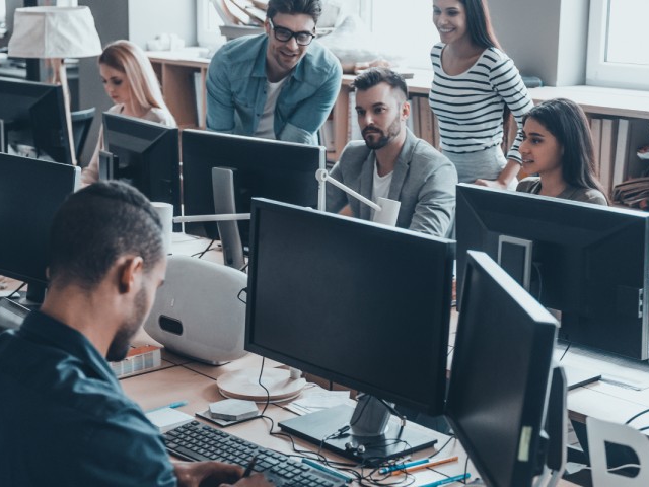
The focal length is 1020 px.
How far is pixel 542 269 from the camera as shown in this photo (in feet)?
7.15

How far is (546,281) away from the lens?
2.18 meters

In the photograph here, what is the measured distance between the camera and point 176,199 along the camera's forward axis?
9.73 feet

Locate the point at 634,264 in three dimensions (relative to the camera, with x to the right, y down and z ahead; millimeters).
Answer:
(626, 42, 2049)

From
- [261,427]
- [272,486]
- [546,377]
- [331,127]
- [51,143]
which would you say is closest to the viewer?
[546,377]

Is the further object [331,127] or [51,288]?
[331,127]

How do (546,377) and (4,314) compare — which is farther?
(4,314)

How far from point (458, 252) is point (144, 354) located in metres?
0.77

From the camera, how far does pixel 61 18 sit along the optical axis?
4914 millimetres

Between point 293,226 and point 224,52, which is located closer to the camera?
point 293,226

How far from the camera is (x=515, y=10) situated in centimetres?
411

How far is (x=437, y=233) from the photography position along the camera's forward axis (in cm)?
294

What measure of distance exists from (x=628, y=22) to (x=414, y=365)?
9.21ft

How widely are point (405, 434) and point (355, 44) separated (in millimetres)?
2801

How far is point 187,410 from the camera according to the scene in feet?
7.05

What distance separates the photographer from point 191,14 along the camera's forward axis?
19.4ft

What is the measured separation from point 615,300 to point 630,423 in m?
0.26

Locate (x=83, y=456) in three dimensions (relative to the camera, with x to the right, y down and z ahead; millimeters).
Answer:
(-324, 286, 1374)

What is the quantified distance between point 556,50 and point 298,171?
1856mm

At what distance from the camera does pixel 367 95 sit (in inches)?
125

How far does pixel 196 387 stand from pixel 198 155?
31.9 inches

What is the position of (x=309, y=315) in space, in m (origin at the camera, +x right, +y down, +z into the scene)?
(-0.03, 0.14, 1.98)

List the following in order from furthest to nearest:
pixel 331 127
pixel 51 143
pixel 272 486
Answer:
pixel 331 127, pixel 51 143, pixel 272 486
